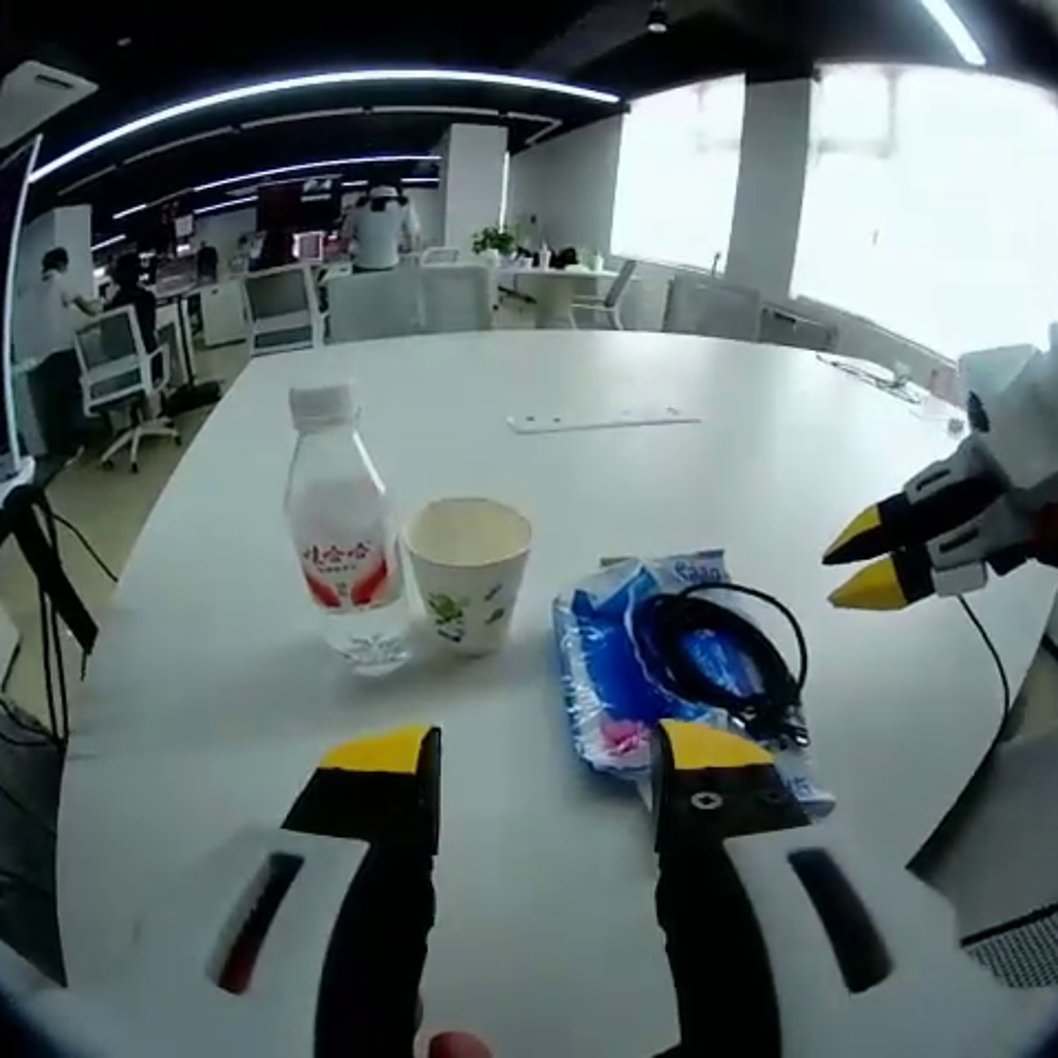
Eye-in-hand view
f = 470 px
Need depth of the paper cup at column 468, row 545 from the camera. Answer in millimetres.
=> It's about 283 mm away.
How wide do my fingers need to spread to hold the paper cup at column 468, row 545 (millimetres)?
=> Somewhere near 61 mm.
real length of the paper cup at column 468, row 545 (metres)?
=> It measures roughly 0.088 m.
